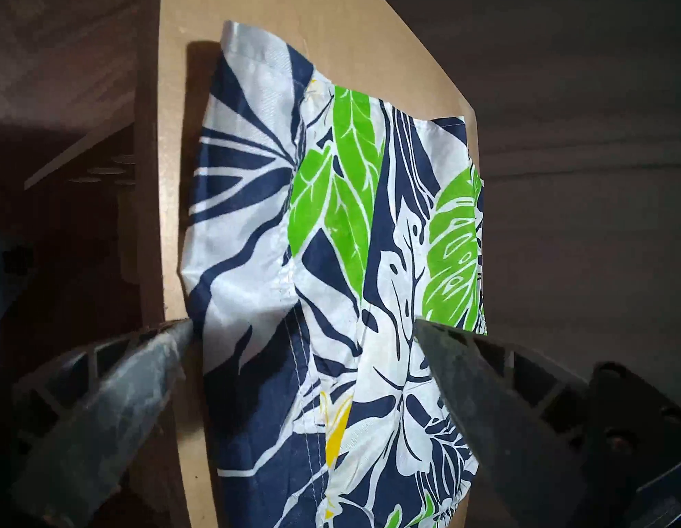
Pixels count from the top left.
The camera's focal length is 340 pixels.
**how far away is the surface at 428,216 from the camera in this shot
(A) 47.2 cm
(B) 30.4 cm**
B

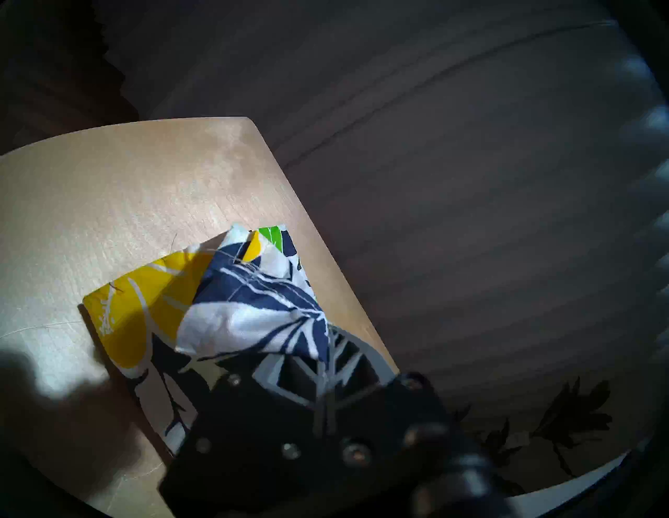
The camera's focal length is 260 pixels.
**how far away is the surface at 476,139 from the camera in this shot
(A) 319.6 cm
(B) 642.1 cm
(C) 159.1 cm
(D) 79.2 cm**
D

